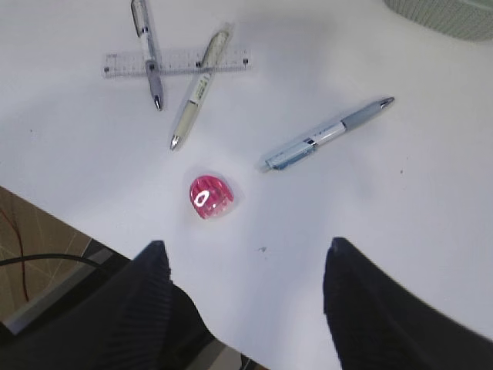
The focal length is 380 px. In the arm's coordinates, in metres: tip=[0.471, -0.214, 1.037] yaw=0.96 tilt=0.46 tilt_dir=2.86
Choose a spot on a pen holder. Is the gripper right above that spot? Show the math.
Pen holder: pixel (466, 19)
Going straight down, the gripper lands at: (280, 197)
Gap right in the image ~ 0.160 m
Gap up in the image ~ 0.156 m
Image right, in the arm's axes = (cos(yaw), sin(yaw)) = (cos(0.96), sin(0.96)) = (0.574, 0.819)
Image up, in the arm's axes = (-sin(yaw), cos(yaw)) = (-0.819, 0.574)
Move = gap right * image right + gap up * image up = 0.160 * (0.574, 0.819) + 0.156 * (-0.819, 0.574) = (-0.036, 0.221) m
Target = tip + move = (0.471, -0.214) + (-0.036, 0.221) = (0.435, 0.007) m
Distance to move = sqrt((-0.036)**2 + 0.221**2) = 0.224 m
Lined up (within 0.02 m)? 0.224 >= 0.02, so no
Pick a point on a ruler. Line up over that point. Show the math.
Ruler: pixel (177, 61)
Going straight down, the gripper lands at: (280, 197)
Gap right in the image ~ -0.110 m
Gap up in the image ~ 0.144 m
Image right, in the arm's axes = (cos(yaw), sin(yaw)) = (cos(0.96), sin(0.96)) = (0.574, 0.819)
Image up, in the arm's axes = (-sin(yaw), cos(yaw)) = (-0.819, 0.574)
Move = gap right * image right + gap up * image up = -0.110 * (0.574, 0.819) + 0.144 * (-0.819, 0.574) = (-0.181, -0.007) m
Target = tip + move = (0.471, -0.214) + (-0.181, -0.007) = (0.290, -0.221) m
Distance to move = sqrt((-0.181)**2 + (-0.007)**2) = 0.181 m
Lined up to begin with (within 0.02 m)? 0.181 >= 0.02, so no
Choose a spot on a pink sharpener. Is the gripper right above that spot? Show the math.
Pink sharpener: pixel (211, 196)
Going straight down, the gripper lands at: (280, 197)
Gap right in the image ~ -0.066 m
Gap up in the image ~ 0.002 m
Image right, in the arm's axes = (cos(yaw), sin(yaw)) = (cos(0.96), sin(0.96)) = (0.574, 0.819)
Image up, in the arm's axes = (-sin(yaw), cos(yaw)) = (-0.819, 0.574)
Move = gap right * image right + gap up * image up = -0.066 * (0.574, 0.819) + 0.002 * (-0.819, 0.574) = (-0.040, -0.053) m
Target = tip + move = (0.471, -0.214) + (-0.040, -0.053) = (0.431, -0.267) m
Distance to move = sqrt((-0.040)**2 + (-0.053)**2) = 0.066 m
Lined up (within 0.02 m)? 0.066 >= 0.02, so no
